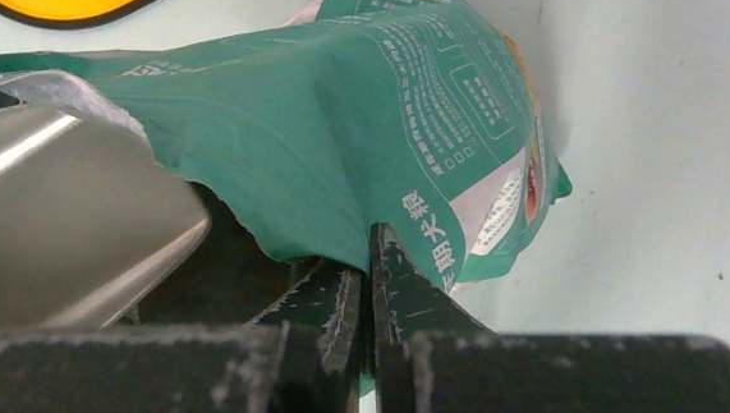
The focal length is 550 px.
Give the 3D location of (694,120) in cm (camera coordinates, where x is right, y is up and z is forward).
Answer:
(30.2, 7.8, 49.3)

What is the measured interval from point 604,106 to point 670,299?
183 millimetres

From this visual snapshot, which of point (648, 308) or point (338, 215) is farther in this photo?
point (648, 308)

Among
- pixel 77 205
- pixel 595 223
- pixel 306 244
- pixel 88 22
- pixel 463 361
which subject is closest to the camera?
pixel 463 361

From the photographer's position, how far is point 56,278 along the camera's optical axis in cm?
15.8

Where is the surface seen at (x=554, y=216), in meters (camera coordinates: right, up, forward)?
(0.166, -0.009, 0.482)

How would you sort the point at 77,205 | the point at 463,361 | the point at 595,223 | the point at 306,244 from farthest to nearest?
the point at 595,223 → the point at 77,205 → the point at 306,244 → the point at 463,361

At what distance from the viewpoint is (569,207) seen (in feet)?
1.588

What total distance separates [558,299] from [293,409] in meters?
0.485

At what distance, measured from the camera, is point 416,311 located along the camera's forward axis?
0.285ft

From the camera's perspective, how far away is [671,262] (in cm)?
49.3

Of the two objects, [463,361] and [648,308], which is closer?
[463,361]

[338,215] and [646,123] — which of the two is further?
[646,123]

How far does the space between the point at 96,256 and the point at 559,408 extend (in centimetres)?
15.6

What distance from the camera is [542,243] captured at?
1.586ft

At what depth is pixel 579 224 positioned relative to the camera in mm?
486

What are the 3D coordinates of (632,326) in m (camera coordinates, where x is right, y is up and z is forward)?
(0.237, -0.106, 0.491)

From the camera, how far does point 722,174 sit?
1.626 feet

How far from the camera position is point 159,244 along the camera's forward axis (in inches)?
6.43

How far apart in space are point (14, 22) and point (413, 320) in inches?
19.56

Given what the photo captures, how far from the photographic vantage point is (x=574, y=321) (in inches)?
19.19

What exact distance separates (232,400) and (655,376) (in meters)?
0.025

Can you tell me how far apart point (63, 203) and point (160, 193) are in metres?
0.028
